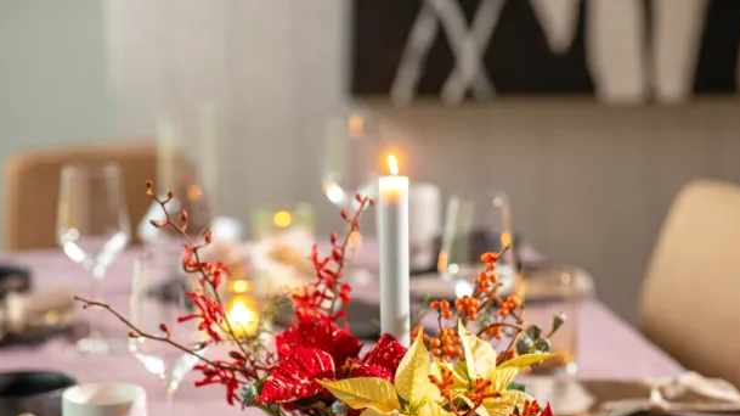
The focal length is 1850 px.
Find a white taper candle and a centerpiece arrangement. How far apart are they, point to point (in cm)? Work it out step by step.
White taper candle: pixel (395, 252), depth: about 159.4 cm
Centerpiece arrangement: pixel (410, 411), depth: about 152.5 cm
Difference in the image plane: about 13.4 cm
Depth difference = 159.4 - 152.5 = 6.9 cm
Total distance = sqrt(difference in the image plane^2 + depth difference^2) = sqrt(13.4^2 + 6.9^2) = 15.1 cm
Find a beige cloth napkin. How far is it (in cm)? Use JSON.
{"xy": [643, 399], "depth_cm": 196.9}
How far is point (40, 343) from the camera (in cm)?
241.3
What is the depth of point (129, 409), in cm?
172.1
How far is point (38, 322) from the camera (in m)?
2.495
